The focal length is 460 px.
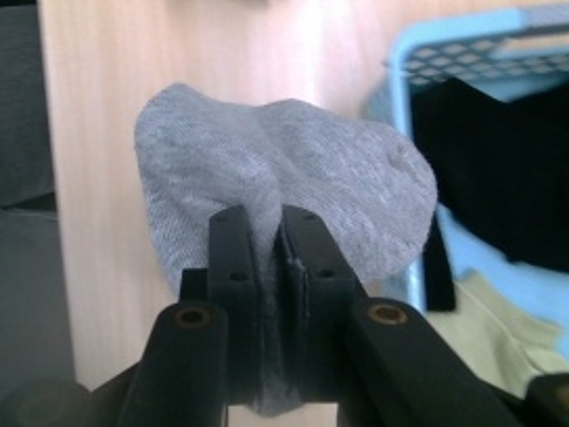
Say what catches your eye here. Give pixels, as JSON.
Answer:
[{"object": "grey sock", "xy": [281, 172]}]

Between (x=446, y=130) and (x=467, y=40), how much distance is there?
8.1cm

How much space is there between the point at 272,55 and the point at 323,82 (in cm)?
3.9

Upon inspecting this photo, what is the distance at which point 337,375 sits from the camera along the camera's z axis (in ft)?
0.268

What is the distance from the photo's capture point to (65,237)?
0.296 metres

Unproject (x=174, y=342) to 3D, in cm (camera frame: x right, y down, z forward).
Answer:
(-1.6, 1.8, 6.3)

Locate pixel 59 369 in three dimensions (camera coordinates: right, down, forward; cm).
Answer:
(-20.1, 14.0, 38.2)

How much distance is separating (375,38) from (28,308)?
1.160 feet

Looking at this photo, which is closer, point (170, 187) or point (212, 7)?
point (170, 187)

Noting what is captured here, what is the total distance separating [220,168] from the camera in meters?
0.122

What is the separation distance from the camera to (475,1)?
0.322 m

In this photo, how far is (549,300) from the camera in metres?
0.327

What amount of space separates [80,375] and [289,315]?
27.0 cm

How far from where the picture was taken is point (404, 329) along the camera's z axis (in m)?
0.070

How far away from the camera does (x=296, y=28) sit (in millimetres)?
312

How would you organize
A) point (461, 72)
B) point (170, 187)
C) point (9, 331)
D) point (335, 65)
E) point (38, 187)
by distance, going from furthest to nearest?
point (38, 187) → point (9, 331) → point (335, 65) → point (461, 72) → point (170, 187)

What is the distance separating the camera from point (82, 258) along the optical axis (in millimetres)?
298

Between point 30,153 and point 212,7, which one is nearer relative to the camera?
point 212,7
